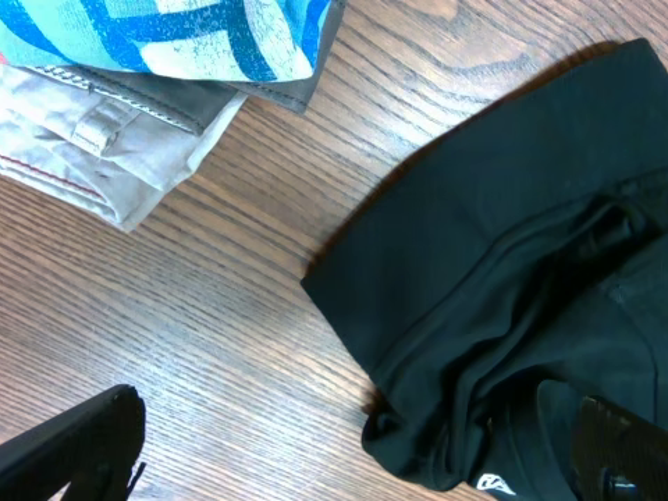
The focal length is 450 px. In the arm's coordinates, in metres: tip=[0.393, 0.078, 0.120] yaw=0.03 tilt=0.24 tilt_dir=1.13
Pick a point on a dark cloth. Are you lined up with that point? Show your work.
Dark cloth: at (549, 276)
Where the gripper would land: (331, 263)
Gap right in the picture ≈ 0.103 m
Gap up in the picture ≈ -0.006 m
Picture right, in the arm's axes = (cos(yaw), sin(yaw)) = (cos(0.03), sin(0.03)) = (1.000, 0.030)
Picture up, in the arm's axes = (-sin(yaw), cos(yaw)) = (-0.030, 1.000)
Move = gap right * picture right + gap up * picture up = 0.103 * (1.000, 0.030) + (-0.006) * (-0.030, 1.000) = (0.103, -0.003) m
New position = tip + move = (0.393, 0.078) + (0.103, -0.003) = (0.496, 0.075) m
Length of the move = sqrt(0.103^2 + (-0.003)^2) = 0.103 m
Lined up (within 0.02 m)? 0.103 >= 0.02, so no
